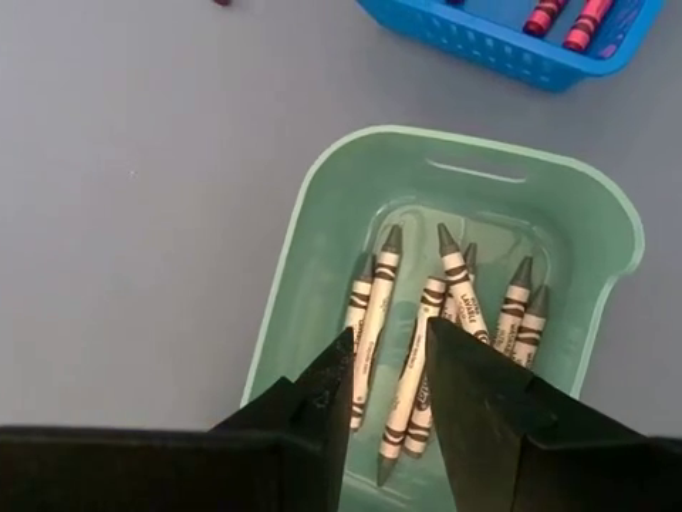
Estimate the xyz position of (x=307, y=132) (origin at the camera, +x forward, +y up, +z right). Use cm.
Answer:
(21.9, 5.8, -1.6)

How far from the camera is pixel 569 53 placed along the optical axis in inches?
5.36

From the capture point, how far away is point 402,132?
0.475ft

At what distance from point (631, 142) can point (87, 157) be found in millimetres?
266

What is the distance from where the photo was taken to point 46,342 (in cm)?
25.3

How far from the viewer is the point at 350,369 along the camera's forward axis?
0.080 metres

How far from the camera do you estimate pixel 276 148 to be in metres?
0.223

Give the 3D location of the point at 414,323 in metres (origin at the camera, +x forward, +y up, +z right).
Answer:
(0.193, -0.028, 0.031)

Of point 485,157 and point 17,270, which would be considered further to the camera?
point 17,270

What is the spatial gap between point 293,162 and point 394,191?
5.8cm

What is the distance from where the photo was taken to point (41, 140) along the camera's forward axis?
26.2 centimetres

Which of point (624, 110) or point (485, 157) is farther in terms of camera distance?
point (624, 110)

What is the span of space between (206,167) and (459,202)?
12.7 cm

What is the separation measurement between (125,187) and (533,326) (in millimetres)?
211

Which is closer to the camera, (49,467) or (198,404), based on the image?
(49,467)

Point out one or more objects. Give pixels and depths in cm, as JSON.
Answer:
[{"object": "teal tray", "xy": [301, 243], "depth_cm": 15.9}]

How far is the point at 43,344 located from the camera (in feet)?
0.832

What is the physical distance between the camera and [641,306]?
0.178 metres
